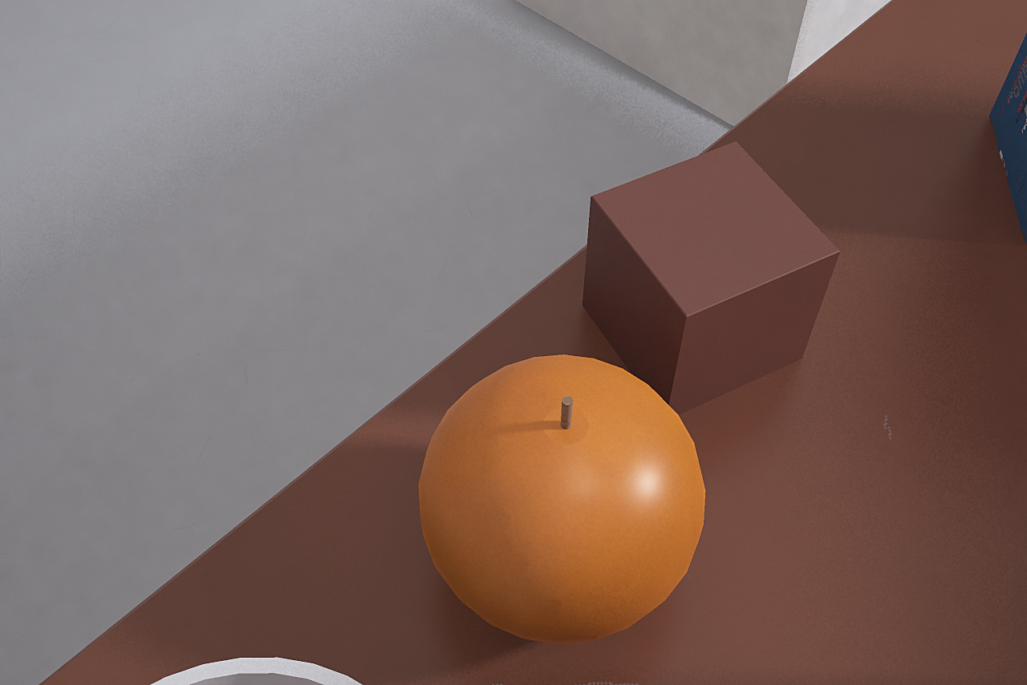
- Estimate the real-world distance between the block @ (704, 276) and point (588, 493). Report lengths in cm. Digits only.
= 8.5
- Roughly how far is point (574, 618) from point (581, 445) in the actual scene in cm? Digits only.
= 4.1
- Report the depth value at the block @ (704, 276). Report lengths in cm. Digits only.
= 29.7
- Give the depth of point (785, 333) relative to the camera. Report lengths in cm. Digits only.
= 32.5
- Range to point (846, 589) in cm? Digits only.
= 29.6
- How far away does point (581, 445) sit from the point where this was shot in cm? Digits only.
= 24.6
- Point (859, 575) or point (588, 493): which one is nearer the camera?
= point (588, 493)
